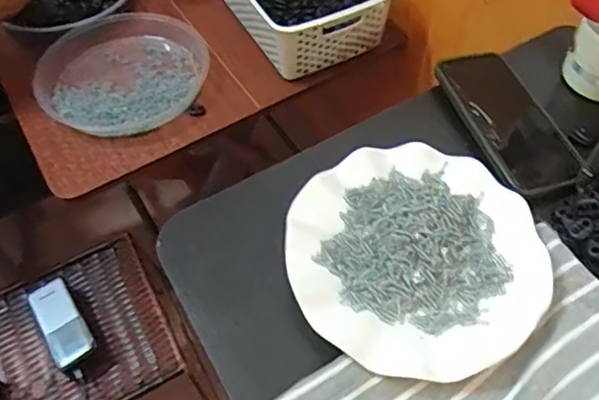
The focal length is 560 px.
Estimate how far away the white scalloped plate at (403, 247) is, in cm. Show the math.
Edge pixels: (284, 262), (551, 262)
Physical size ~ 19.7 cm
Size in pixels = 551 - 284 = 267 px
Depth = focal length * physical size / size in pixels = 560 * 19.7 / 267 = 41.3 cm
